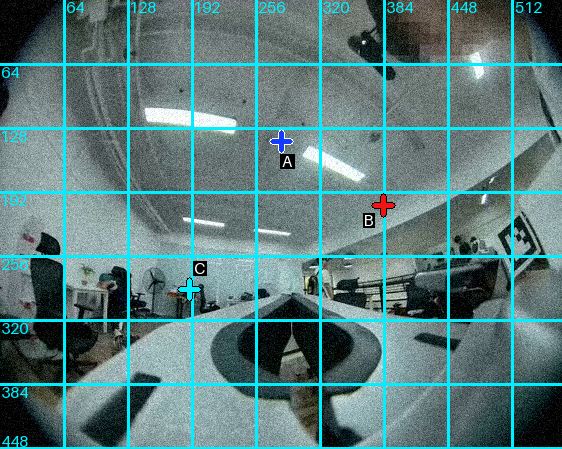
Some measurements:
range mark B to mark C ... 607 cm.
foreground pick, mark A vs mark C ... Mark A.
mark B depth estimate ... 295 cm.
